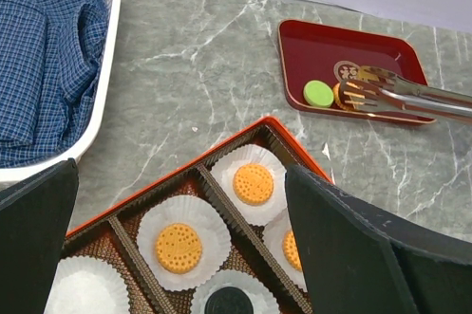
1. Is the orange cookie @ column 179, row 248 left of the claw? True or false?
True.
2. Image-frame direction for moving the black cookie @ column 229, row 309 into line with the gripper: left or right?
Left.
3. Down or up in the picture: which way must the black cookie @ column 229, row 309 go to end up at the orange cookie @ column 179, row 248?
Up.
